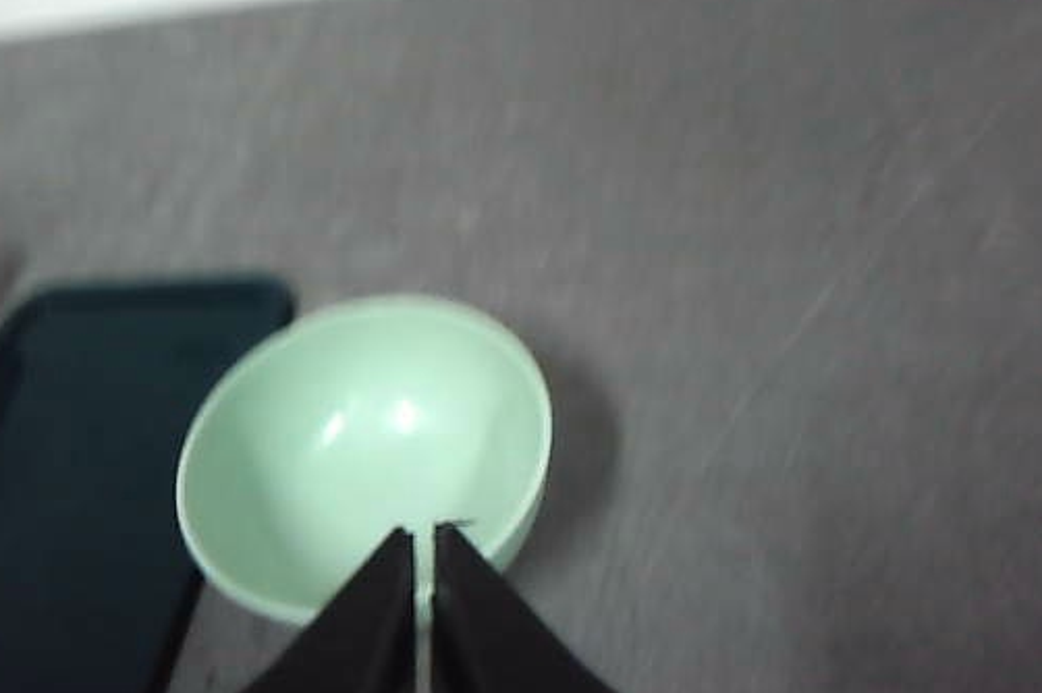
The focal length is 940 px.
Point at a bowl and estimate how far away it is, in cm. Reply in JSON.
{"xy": [391, 411], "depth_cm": 40.0}
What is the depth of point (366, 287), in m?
0.47
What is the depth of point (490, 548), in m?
0.29
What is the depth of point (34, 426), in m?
0.44
